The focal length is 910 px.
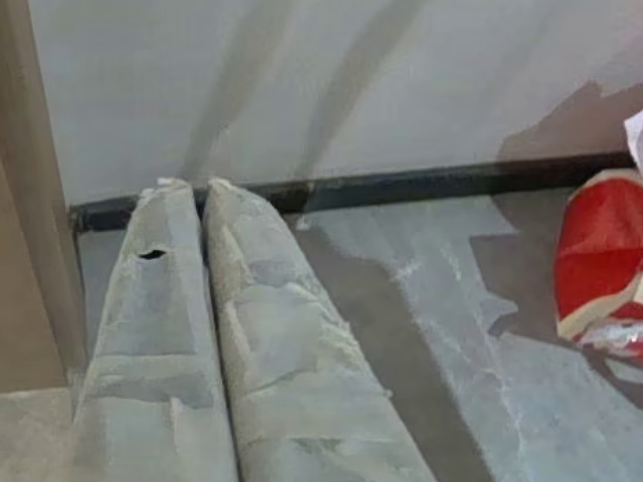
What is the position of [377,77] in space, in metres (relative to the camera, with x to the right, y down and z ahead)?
(0.038, -0.122, 0.705)

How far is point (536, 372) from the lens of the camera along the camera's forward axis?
2.810 feet

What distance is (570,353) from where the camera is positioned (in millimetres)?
870

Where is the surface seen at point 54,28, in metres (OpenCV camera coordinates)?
(-0.171, -0.138, 0.567)

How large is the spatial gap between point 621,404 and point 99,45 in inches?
21.77

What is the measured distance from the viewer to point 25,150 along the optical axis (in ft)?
1.33

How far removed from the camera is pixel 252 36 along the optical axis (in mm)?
624

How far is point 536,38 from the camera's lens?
70.2 cm

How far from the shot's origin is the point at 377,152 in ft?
2.71

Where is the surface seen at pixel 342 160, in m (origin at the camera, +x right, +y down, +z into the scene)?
(0.014, -0.071, 0.824)

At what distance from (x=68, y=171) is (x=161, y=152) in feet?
0.27

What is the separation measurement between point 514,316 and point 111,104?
0.42 m

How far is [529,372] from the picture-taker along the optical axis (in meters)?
0.85

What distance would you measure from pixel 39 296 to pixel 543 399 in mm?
477

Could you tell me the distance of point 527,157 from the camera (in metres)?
0.89

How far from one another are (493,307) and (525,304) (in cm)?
3.0

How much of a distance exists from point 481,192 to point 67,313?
0.45 metres

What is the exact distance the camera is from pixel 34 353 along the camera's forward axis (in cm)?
66.1
